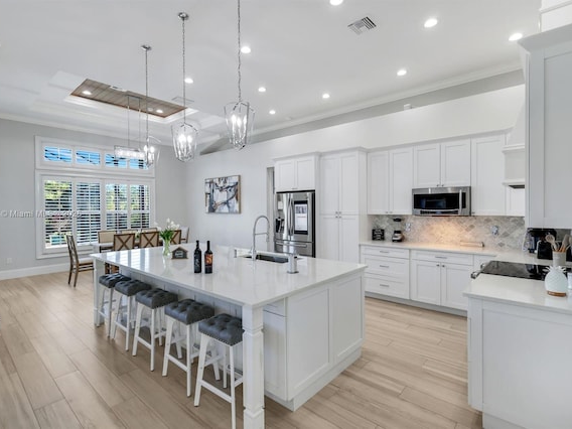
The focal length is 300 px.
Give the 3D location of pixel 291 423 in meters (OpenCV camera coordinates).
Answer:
(0.03, 1.39, 2.00)

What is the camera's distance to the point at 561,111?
5.80 feet

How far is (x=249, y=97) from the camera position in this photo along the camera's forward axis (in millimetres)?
5030

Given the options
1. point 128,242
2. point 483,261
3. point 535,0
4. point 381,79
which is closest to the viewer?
point 535,0

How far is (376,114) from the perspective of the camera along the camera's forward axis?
524 cm

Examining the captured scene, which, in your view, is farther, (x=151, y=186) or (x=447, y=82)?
(x=151, y=186)

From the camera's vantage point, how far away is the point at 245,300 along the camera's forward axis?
1.81 meters

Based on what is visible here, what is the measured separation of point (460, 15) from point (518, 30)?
0.80 metres

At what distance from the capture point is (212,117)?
6.60 metres

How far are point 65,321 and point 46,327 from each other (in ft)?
0.69

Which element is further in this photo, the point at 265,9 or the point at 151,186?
the point at 151,186

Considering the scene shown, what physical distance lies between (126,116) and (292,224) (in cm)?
436

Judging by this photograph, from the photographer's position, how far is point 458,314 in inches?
156

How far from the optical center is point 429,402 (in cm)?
224

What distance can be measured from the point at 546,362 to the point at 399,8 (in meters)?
3.02

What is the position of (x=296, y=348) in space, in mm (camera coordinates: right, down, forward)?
(71, 951, 2127)

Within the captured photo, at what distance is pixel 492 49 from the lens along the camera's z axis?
12.0 feet

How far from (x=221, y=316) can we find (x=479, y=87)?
458 centimetres

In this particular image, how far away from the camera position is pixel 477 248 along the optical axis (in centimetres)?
409

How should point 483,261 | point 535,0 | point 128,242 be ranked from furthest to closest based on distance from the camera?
point 128,242, point 483,261, point 535,0

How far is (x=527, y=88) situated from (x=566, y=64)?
190mm

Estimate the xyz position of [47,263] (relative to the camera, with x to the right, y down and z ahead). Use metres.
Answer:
(-5.05, 1.03, 6.17)

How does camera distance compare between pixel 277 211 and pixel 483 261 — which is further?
pixel 277 211
